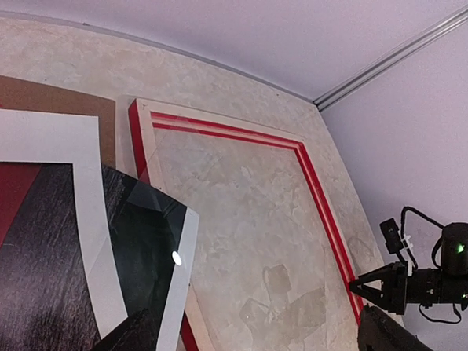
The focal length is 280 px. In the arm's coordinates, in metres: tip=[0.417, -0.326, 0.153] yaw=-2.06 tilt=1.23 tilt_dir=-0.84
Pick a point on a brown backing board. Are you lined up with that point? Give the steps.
Brown backing board: at (20, 94)
Spot straight below the gripper: (127, 336)
Error right in the picture ≈ -0.158 m
Error up in the picture ≈ 0.161 m
Picture right, in the arm's axes = (cos(yaw), sin(yaw)) = (cos(-2.06), sin(-2.06)) = (-0.470, -0.883)
Picture up, in the arm's axes = (-sin(yaw), cos(yaw)) = (0.883, -0.470)
Move = error right × picture right + error up × picture up = -0.158 × (-0.470, -0.883) + 0.161 × (0.883, -0.470) = (0.216, 0.064) m
Target = tip + move = (0.417, -0.326) + (0.216, 0.064) = (0.633, -0.262) m
Length of the move = √(0.216² + 0.064²) = 0.225 m
Lined up (within 0.02 m)? 0.225 ≥ 0.02, so no
